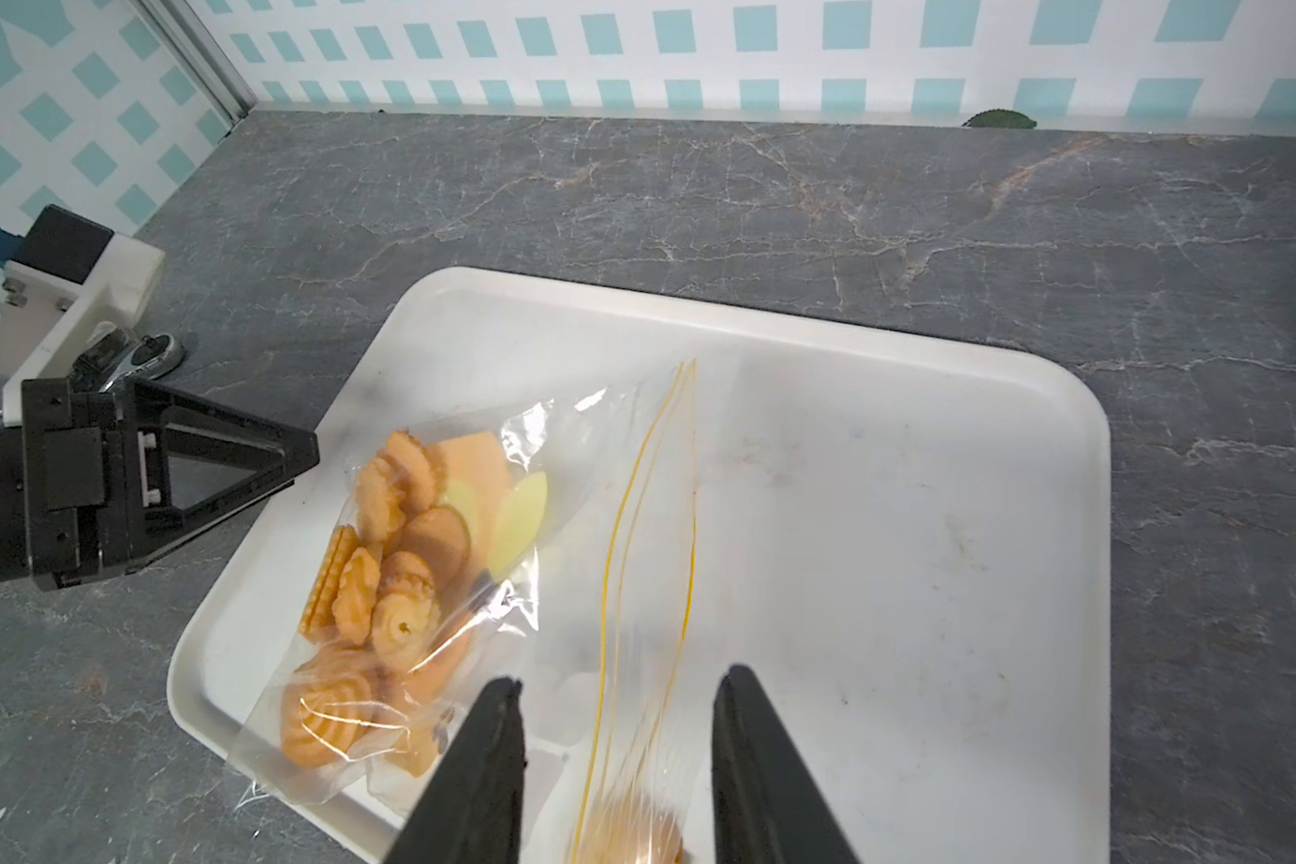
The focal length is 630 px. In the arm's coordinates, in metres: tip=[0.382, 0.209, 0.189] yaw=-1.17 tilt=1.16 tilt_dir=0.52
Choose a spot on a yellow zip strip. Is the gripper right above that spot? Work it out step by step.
Yellow zip strip: pixel (691, 579)
Where the gripper would land: (733, 841)
Offset right in the image ≈ -0.008 m
Offset up in the image ≈ 0.089 m
Image right, in the arm's axes = (cos(yaw), sin(yaw)) = (cos(-1.17), sin(-1.17)) = (0.390, -0.921)
Image up, in the arm's axes = (-sin(yaw), cos(yaw)) = (0.921, 0.390)
Move = offset right × image right + offset up × image up = -0.008 × (0.390, -0.921) + 0.089 × (0.921, 0.390) = (0.079, 0.042) m
New position = tip + move = (0.382, 0.209) + (0.079, 0.042) = (0.461, 0.251) m
Distance to move = √(0.079² + 0.042²) = 0.089 m
Lined up (within 0.02 m)? 0.089 ≥ 0.02, so no
